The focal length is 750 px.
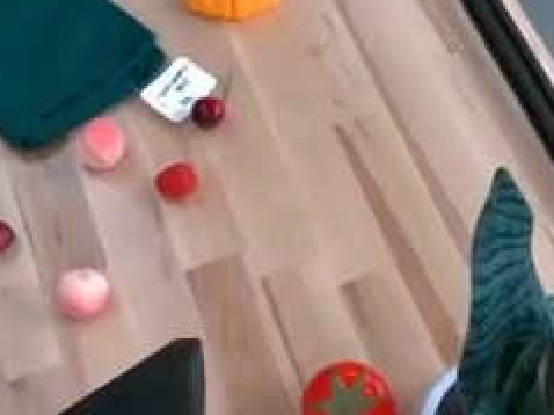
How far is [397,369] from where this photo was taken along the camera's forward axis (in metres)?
0.47

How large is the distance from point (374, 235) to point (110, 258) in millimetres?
177

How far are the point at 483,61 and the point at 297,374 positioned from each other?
0.28 meters

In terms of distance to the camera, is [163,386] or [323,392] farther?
[323,392]

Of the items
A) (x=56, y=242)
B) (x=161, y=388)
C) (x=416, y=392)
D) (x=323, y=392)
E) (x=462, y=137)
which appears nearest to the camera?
(x=161, y=388)

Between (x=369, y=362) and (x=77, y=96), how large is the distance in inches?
10.73

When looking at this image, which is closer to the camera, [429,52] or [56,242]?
[56,242]

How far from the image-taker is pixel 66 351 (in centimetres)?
47.0

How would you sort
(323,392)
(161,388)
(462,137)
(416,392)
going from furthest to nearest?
(462,137), (416,392), (323,392), (161,388)

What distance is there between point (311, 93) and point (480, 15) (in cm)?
15.3

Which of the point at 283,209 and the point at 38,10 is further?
the point at 38,10

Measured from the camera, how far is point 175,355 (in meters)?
0.10

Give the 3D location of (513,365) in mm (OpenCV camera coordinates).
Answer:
(112, 74, 346)

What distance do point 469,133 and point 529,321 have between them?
0.789 ft

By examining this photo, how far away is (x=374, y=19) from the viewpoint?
0.59 m

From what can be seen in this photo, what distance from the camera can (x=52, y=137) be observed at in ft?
1.72

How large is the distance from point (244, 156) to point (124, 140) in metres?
0.09

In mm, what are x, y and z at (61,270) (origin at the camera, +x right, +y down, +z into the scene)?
(-139, 41, 493)

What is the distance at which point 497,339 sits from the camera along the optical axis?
1.093 ft

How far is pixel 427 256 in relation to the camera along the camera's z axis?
50.7 centimetres

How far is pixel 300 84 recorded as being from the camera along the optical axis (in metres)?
0.56

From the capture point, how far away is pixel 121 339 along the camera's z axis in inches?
18.69

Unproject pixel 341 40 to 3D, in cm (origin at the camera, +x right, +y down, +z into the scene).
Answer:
(5.1, -12.8, 58.2)
